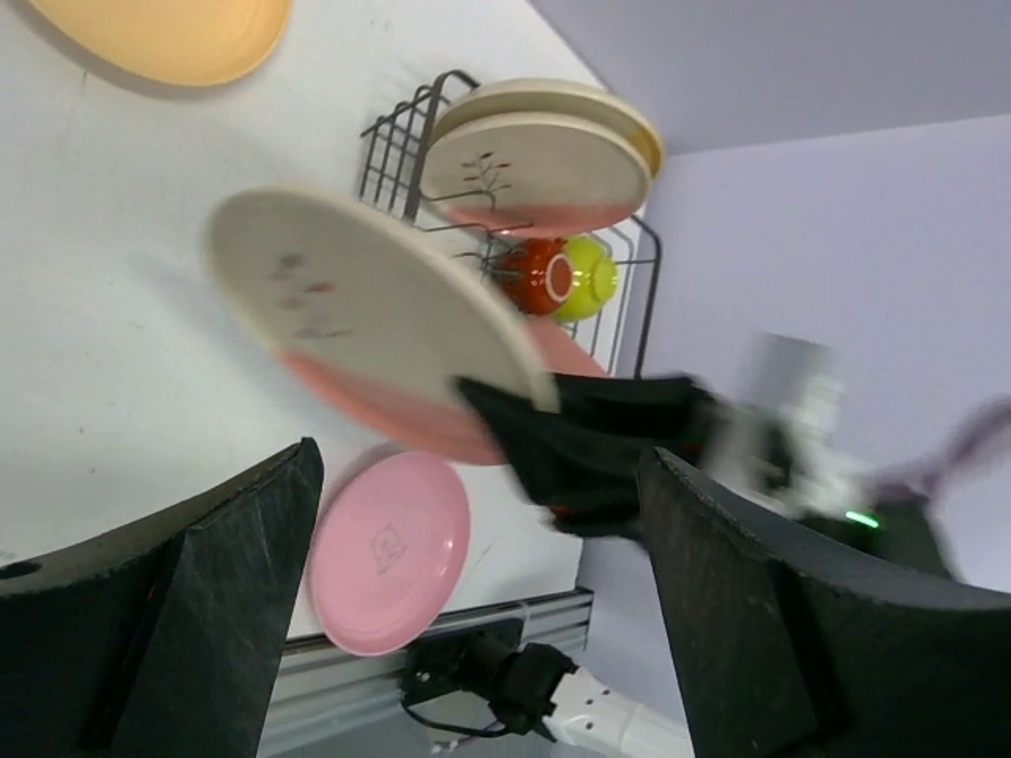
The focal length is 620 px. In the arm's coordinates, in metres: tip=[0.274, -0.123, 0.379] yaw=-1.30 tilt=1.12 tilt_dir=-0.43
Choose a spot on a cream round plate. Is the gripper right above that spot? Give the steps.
Cream round plate: pixel (514, 95)
Going straight down, the gripper lands at: (17, 362)
Gap right in the picture ≈ 0.267 m
Gap up in the picture ≈ 0.191 m
Picture right, in the arm's axes = (cos(yaw), sin(yaw)) = (cos(-1.30), sin(-1.30)) = (0.267, -0.964)
Picture up, in the arm's axes = (-sin(yaw), cos(yaw)) = (0.964, 0.267)
Move = gap right · picture right + gap up · picture up = 0.267 · (0.267, -0.964) + 0.191 · (0.964, 0.267) = (0.255, -0.206) m
Target = tip + move = (0.274, -0.123) + (0.255, -0.206) = (0.529, -0.329) m
Distance to move = √(0.255² + (-0.206)²) = 0.328 m
Lined up (within 0.02 m)? 0.328 ≥ 0.02, so no
